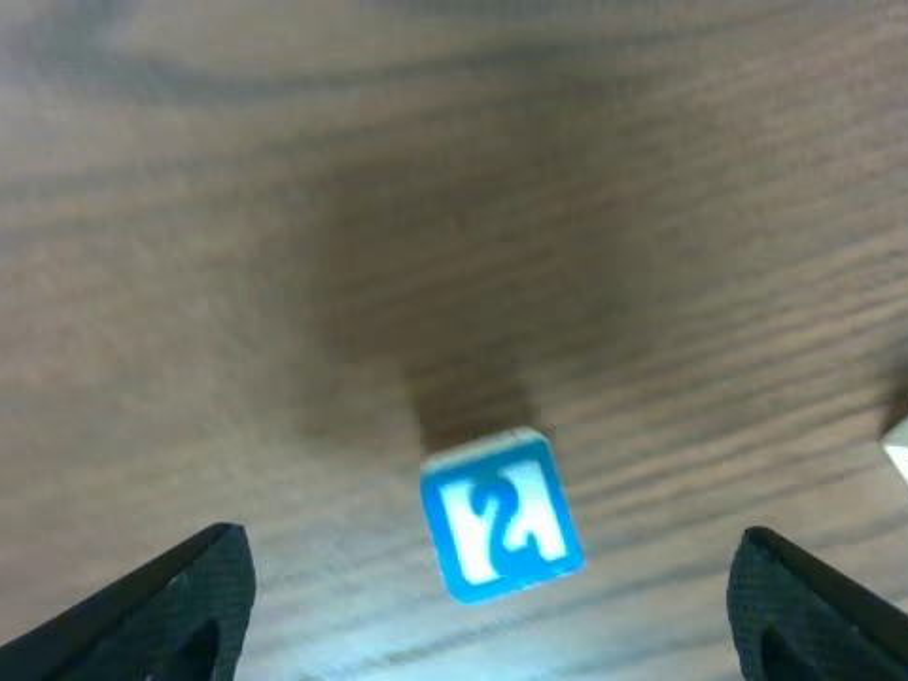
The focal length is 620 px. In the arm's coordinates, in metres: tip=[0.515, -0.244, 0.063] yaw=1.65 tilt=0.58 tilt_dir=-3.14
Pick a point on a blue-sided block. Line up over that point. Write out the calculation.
Blue-sided block: pixel (507, 541)
Spot straight below the gripper: (471, 520)
Error right in the picture ≈ 0.009 m
Error up in the picture ≈ -0.005 m
Picture right, in the arm's axes = (cos(yaw), sin(yaw)) = (cos(1.65), sin(1.65)) = (-0.079, 0.997)
Picture up, in the arm's axes = (-sin(yaw), cos(yaw)) = (-0.997, -0.079)
Move = error right · picture right + error up · picture up = 0.009 · (-0.079, 0.997) + (-0.005) · (-0.997, -0.079) = (0.004, 0.009) m
New position = tip + move = (0.515, -0.244) + (0.004, 0.009) = (0.519, -0.235) m
Distance to move = √(0.004² + 0.009²) = 0.010 m
Lined up to begin with (within 0.02 m)? 0.010 < 0.02, so yes
